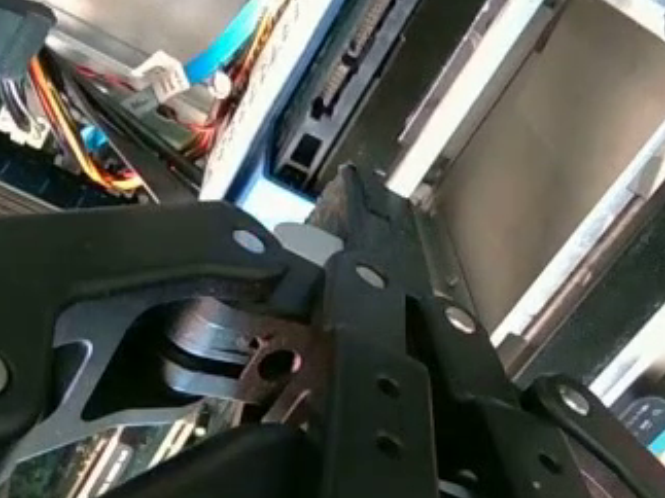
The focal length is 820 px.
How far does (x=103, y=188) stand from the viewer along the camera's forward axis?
333mm

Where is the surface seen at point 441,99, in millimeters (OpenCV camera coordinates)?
(25, -34, 189)

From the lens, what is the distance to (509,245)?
0.900ft

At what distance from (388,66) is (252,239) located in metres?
0.08

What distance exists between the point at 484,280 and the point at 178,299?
0.19 meters

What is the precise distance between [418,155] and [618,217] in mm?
48

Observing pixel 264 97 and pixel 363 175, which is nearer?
pixel 363 175

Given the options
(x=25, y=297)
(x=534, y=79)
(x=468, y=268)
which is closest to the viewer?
(x=25, y=297)

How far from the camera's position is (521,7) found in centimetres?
17.9

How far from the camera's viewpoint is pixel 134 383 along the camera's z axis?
0.354 feet

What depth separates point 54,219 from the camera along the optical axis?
9.7cm

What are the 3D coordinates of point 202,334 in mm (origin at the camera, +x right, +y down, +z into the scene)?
(-18, 12, 110)

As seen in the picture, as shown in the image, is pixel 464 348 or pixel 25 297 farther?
pixel 464 348

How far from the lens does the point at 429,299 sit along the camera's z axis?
12.8cm

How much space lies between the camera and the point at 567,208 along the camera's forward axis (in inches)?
9.76

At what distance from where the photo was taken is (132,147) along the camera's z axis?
0.900ft

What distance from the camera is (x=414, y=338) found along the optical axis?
12.2 centimetres

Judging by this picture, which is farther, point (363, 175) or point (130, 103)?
point (130, 103)

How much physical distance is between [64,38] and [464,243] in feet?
0.59

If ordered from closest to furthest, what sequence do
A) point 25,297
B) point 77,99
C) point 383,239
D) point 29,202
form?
point 25,297, point 383,239, point 77,99, point 29,202

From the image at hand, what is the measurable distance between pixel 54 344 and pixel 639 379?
15.27 inches

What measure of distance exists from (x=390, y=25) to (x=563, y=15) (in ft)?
0.51

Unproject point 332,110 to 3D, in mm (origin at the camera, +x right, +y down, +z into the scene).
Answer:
(0, -32, 190)
